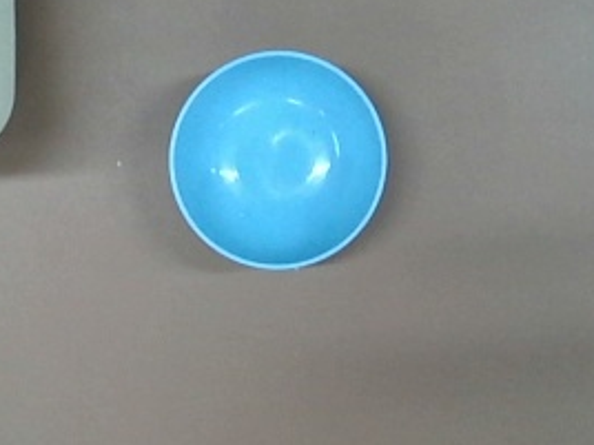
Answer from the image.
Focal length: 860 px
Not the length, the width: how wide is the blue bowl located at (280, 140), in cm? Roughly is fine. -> 14 cm
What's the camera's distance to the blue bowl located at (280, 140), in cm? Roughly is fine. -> 57 cm
